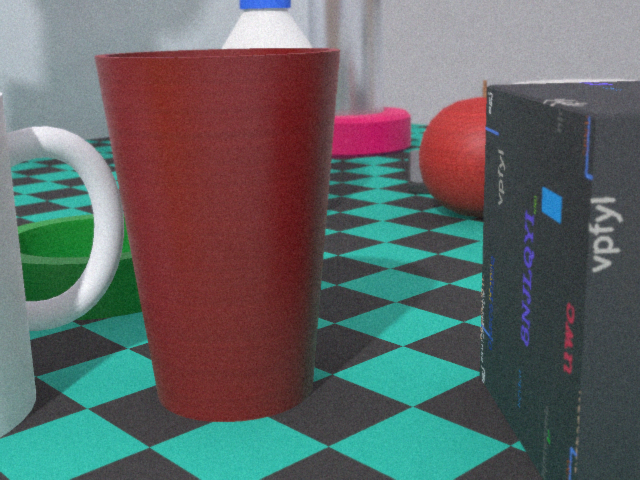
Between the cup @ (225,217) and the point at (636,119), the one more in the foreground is the point at (636,119).
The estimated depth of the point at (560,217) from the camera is eight inches.
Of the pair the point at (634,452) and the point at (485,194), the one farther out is the point at (485,194).
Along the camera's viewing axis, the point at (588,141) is seven inches out.
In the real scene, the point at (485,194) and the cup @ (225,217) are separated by three inches, point to point.
